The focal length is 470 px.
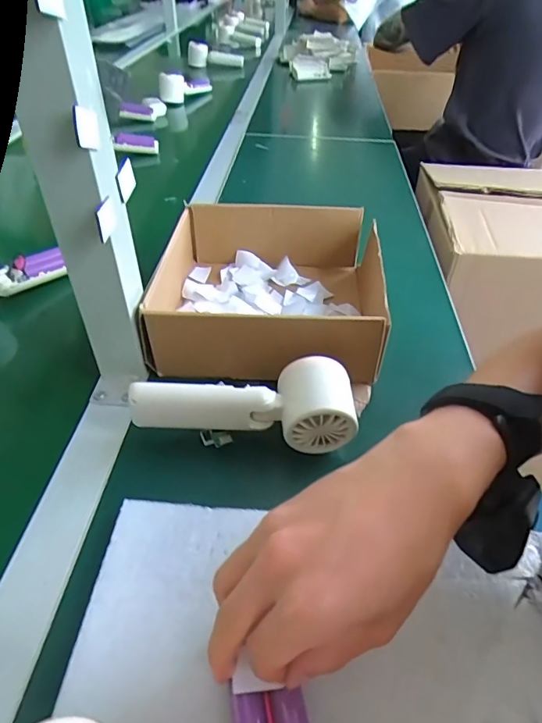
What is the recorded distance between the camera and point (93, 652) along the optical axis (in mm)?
251

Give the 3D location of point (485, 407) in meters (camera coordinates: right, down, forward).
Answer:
(0.114, 0.025, 0.249)

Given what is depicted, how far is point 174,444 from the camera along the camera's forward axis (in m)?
0.369

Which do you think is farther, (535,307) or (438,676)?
(535,307)

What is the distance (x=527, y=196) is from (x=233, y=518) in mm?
860

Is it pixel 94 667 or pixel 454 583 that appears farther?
pixel 454 583

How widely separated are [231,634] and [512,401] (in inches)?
7.22

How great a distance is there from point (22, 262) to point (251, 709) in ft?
1.557

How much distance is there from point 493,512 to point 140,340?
28.7 centimetres

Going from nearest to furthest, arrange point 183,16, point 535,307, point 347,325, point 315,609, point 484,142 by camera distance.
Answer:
point 315,609, point 347,325, point 535,307, point 484,142, point 183,16

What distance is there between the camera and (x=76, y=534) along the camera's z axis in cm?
31.3

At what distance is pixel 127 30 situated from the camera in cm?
222.0

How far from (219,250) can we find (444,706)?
1.503 ft

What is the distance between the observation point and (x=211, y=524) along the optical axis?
0.308 metres

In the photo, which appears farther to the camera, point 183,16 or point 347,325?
point 183,16

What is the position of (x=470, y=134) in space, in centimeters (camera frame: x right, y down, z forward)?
(48.4, -55.1, 113.5)

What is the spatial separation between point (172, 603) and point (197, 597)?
1.5 centimetres

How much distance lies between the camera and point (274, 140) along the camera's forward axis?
0.947m

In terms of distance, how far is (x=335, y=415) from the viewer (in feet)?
1.073

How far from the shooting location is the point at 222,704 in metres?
0.239

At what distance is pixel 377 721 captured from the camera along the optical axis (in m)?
0.233

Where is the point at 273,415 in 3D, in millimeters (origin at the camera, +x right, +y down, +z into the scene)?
(2, 41, 355)

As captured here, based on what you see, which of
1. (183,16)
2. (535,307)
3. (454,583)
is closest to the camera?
(454,583)
